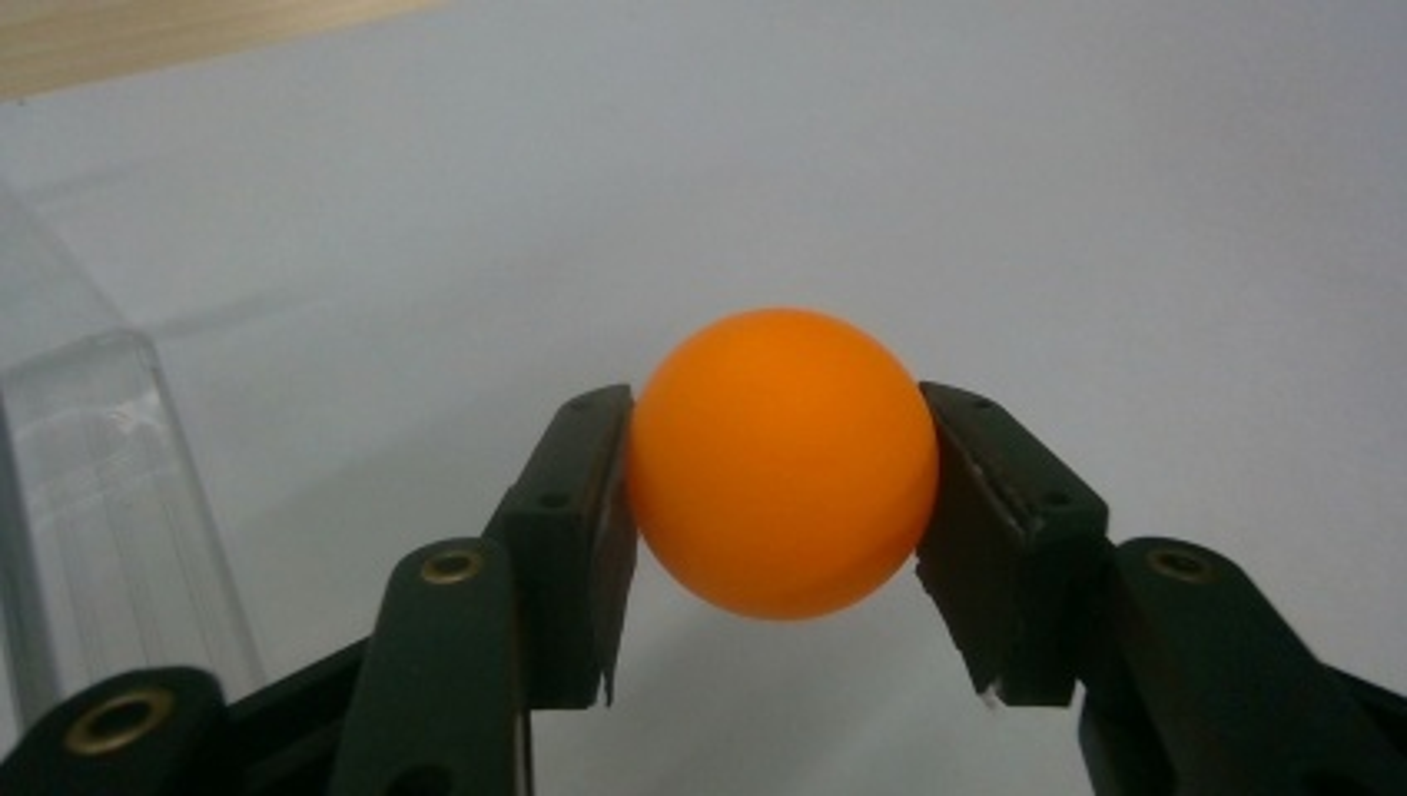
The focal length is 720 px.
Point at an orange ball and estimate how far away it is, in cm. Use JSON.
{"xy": [784, 439], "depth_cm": 7.3}
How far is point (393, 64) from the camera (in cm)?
25.0
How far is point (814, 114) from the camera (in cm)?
26.3
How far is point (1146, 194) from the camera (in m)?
0.262
